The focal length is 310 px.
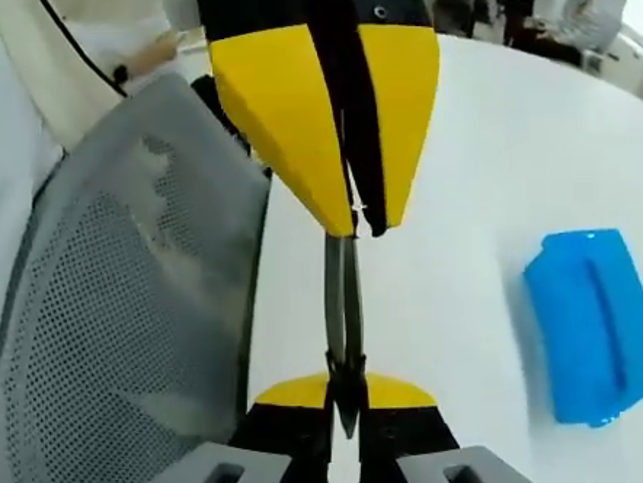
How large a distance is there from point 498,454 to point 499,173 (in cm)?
29.1

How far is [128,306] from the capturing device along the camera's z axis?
0.171 metres

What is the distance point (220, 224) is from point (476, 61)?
54.6 cm

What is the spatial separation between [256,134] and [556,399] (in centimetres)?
28.1

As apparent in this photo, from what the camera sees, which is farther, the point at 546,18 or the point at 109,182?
the point at 546,18

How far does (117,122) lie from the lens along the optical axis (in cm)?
17.1

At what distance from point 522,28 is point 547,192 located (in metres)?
1.978

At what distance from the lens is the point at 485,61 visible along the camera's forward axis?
1.525 ft

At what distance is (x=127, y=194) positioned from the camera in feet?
0.596

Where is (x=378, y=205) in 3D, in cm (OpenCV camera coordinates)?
(1.2, -0.8, 6.5)

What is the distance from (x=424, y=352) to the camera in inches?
8.47

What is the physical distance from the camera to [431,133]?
34.2 cm

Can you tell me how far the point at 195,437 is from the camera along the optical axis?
0.608 feet

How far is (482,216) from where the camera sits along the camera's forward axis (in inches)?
10.90

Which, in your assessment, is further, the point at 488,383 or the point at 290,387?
the point at 488,383

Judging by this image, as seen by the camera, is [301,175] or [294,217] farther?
[294,217]

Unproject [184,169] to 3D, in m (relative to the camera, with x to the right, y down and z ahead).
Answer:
(-0.111, -0.056, 0.225)

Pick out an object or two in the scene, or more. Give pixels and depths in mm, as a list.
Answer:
- blue container (595, 325): 203 mm
- white table (486, 144): 333 mm
